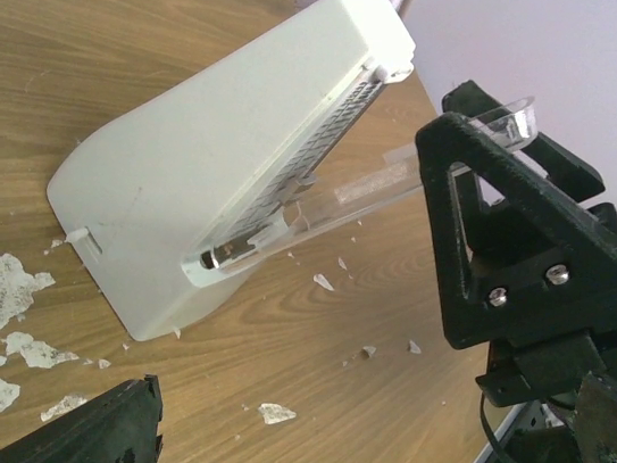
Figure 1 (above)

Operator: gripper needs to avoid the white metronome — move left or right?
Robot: right
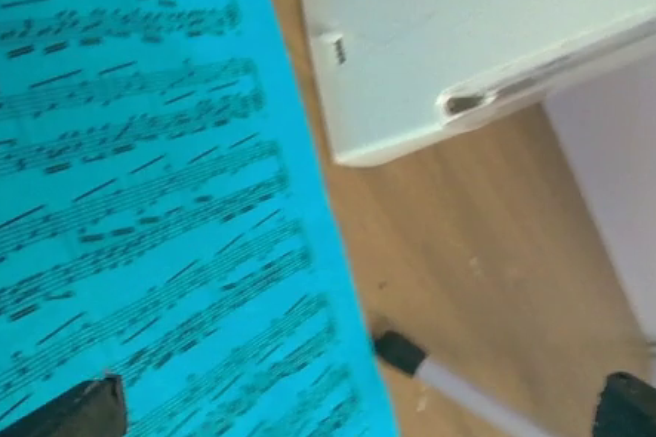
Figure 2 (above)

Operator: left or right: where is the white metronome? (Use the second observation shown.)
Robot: right
